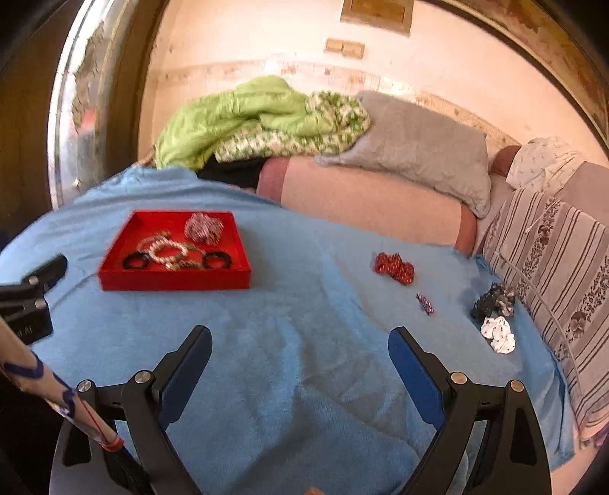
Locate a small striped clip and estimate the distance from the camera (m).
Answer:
[425, 304], 0.390 m

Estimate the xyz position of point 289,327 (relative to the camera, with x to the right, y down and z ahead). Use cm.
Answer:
(-1.4, 8.4, 29.6)

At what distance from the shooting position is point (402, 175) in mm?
699

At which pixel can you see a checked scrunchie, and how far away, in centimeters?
(204, 227), 41.9 centimeters

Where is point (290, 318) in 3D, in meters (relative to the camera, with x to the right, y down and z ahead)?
(-0.014, 0.075, 0.313)

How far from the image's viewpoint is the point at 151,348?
0.695ft

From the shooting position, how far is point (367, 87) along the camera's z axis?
765 mm

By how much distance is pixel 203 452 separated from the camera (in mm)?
137

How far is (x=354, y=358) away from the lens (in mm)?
268

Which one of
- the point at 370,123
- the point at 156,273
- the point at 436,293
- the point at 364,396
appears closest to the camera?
the point at 364,396

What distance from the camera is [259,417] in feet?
0.587

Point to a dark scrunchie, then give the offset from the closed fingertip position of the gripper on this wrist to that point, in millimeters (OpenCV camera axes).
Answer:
(494,302), offset (438, 52, 260)

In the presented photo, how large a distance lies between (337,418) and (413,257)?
51.2cm

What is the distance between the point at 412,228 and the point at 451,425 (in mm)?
766

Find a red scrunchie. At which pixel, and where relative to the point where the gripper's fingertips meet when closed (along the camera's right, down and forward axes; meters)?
(394, 267), offset (0.189, -0.026, 0.317)

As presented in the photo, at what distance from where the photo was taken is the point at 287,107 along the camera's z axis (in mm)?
706

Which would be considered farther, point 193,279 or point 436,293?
point 436,293

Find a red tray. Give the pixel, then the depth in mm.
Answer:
[175,280], 296 mm

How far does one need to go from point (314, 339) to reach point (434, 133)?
2.749ft

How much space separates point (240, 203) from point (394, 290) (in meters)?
0.499

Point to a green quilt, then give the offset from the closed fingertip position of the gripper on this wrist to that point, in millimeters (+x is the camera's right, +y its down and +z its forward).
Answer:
(244, 114), offset (-209, -583, 591)

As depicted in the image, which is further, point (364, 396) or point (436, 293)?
point (436, 293)

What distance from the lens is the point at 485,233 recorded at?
0.662 metres
